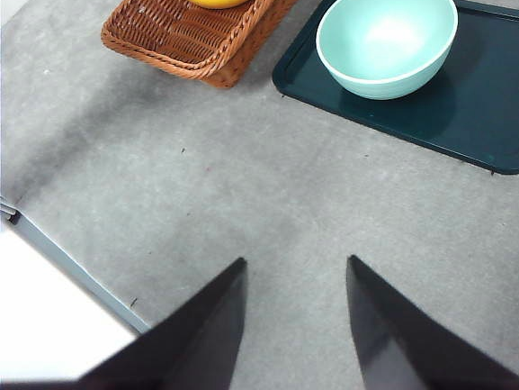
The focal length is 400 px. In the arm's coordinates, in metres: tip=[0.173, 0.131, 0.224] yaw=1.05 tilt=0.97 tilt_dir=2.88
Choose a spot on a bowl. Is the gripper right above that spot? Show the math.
Bowl: pixel (387, 38)
Going straight down, the gripper lands at: (392, 358)
Error right in the image ≈ 0.031 m
Error up in the image ≈ 0.285 m
Image right, in the arm's axes = (cos(yaw), sin(yaw)) = (cos(1.05), sin(1.05)) = (0.498, 0.867)
Image up, in the arm's axes = (-sin(yaw), cos(yaw)) = (-0.867, 0.498)
Move = error right × image right + error up × image up = 0.031 × (0.498, 0.867) + 0.285 × (-0.867, 0.498) = (-0.232, 0.169) m
Target = tip + move = (0.173, 0.131) + (-0.232, 0.169) = (-0.059, 0.300) m
Length of the move = √((-0.232)² + 0.169²) = 0.287 m
Lined up (within 0.02 m)? 0.287 ≥ 0.02, so no
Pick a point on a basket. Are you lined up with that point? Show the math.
Basket: pixel (199, 40)
Going straight down, the gripper lands at: (392, 358)
Error right in the image ≈ -0.190 m
Error up in the image ≈ 0.361 m
Image right, in the arm's axes = (cos(yaw), sin(yaw)) = (cos(1.05), sin(1.05)) = (0.498, 0.867)
Image up, in the arm's axes = (-sin(yaw), cos(yaw)) = (-0.867, 0.498)
Move = error right × image right + error up × image up = -0.190 × (0.498, 0.867) + 0.361 × (-0.867, 0.498) = (-0.408, 0.015) m
Target = tip + move = (0.173, 0.131) + (-0.408, 0.015) = (-0.235, 0.146) m
Length of the move = √((-0.408)² + 0.015²) = 0.408 m
Lined up (within 0.02 m)? 0.408 ≥ 0.02, so no
